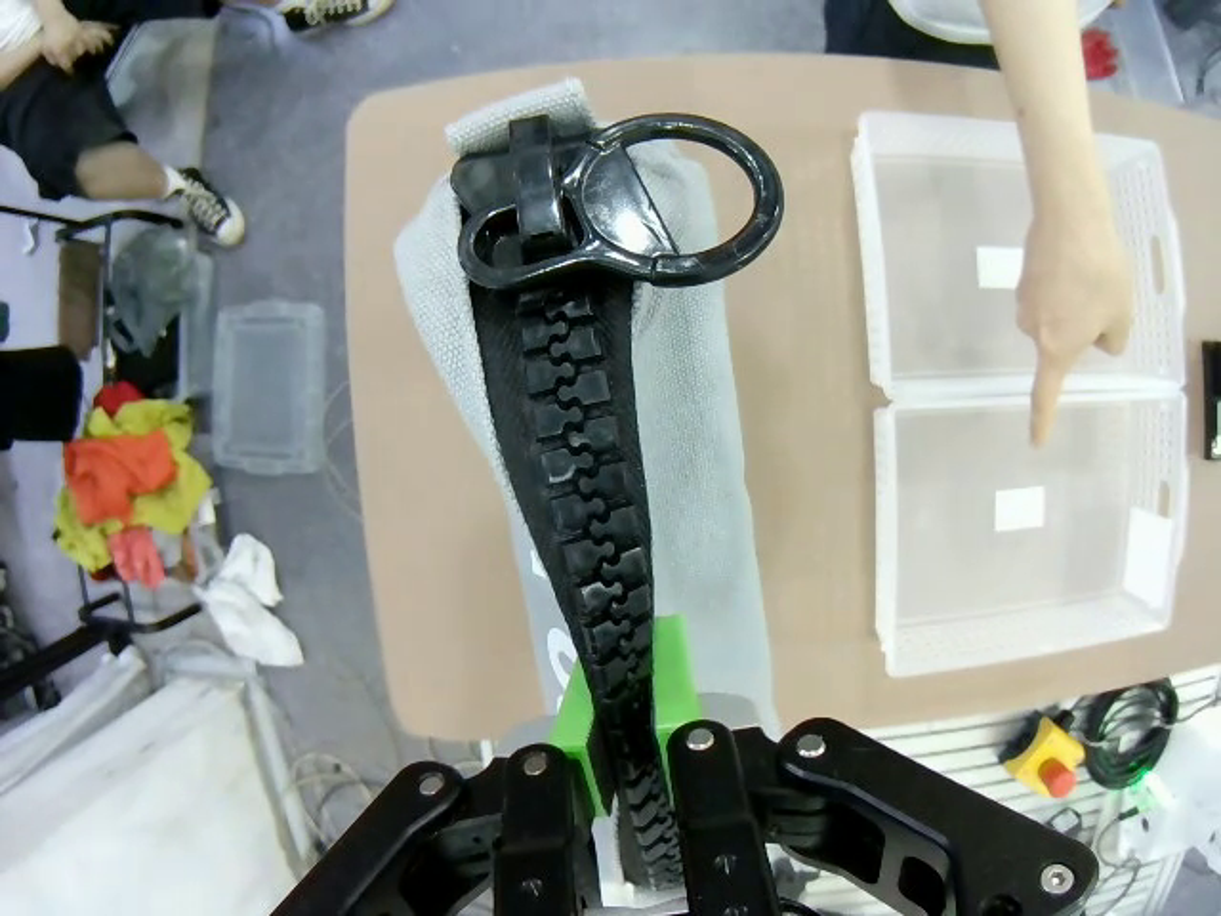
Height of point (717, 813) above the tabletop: 473 mm
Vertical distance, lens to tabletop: 552 mm
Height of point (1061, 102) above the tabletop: 198 mm
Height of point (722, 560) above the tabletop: 380 mm
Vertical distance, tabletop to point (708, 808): 472 mm
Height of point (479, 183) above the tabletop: 434 mm
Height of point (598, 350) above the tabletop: 440 mm
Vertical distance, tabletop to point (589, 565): 442 mm
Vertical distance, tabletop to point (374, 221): 0 mm
